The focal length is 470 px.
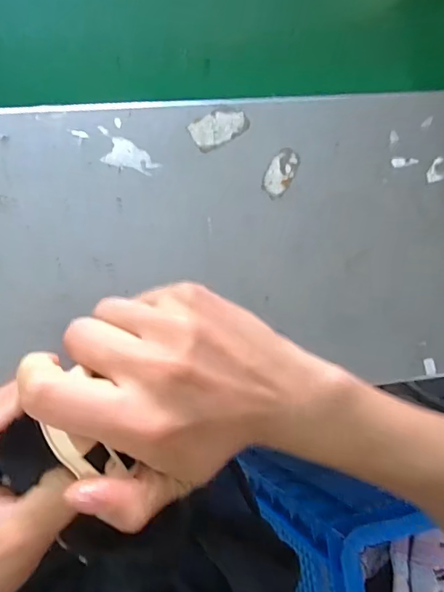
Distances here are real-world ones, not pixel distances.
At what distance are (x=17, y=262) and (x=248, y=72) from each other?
0.262m

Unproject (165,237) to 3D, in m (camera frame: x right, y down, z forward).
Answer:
(-0.048, -0.045, 0.364)

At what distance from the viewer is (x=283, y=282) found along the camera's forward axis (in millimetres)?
393

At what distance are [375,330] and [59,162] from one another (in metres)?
0.286

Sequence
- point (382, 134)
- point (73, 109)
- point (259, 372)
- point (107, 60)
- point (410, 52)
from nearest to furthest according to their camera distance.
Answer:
point (259, 372), point (73, 109), point (107, 60), point (382, 134), point (410, 52)

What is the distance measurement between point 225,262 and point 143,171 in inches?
3.76

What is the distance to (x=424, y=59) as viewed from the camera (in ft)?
1.656

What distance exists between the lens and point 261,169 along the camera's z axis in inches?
15.49

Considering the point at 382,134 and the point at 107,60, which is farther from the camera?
the point at 382,134

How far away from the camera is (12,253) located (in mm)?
328

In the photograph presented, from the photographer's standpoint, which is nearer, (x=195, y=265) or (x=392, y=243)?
(x=195, y=265)

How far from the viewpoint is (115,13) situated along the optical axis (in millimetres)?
394

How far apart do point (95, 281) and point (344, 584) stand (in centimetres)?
49.1

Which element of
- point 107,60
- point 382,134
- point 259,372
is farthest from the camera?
point 382,134

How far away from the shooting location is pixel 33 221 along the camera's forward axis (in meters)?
0.334

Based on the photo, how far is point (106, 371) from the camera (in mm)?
194

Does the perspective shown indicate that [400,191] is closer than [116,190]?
No

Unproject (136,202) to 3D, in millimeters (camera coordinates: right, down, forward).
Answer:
(-69, -72, 359)

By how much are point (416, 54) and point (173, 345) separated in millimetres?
442

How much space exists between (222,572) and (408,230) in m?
0.336

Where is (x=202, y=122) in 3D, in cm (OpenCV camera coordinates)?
(-2.0, -13.7, 38.2)

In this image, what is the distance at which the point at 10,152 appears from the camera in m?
0.331

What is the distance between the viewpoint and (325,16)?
17.98 inches
